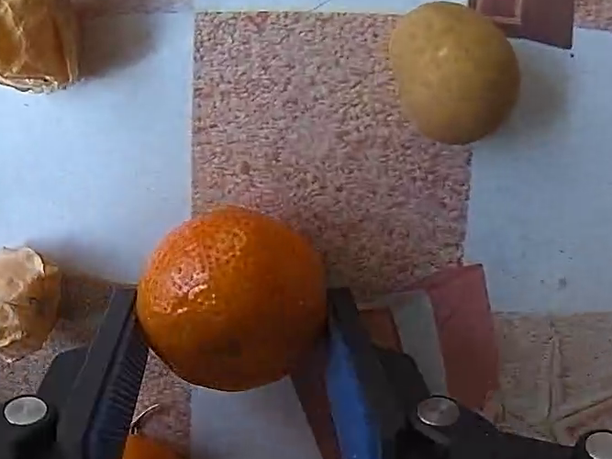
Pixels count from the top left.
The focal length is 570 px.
Suppose the green-brown round fruit near <453, 63> was accidentally set down in the orange near <228, 299>'s spot. To return it, should it go right or left in this view? -> Right.
Would a gripper moving from the green-brown round fruit near <453, 63> to the orange near <228, 299> need to go leftward in the frame? -> Yes.
